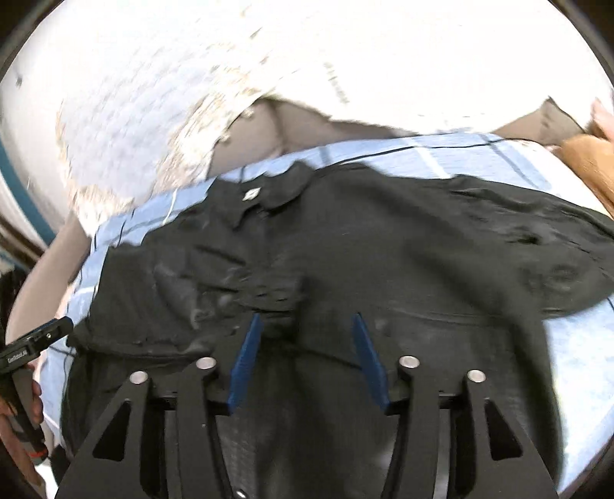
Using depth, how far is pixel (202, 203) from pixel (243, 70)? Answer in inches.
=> 11.1 in
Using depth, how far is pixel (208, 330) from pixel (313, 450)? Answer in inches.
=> 6.0 in
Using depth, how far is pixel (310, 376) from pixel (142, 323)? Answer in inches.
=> 8.5 in
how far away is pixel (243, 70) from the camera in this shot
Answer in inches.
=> 13.7 in
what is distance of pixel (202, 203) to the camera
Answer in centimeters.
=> 38.4 cm
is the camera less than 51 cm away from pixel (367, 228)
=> yes
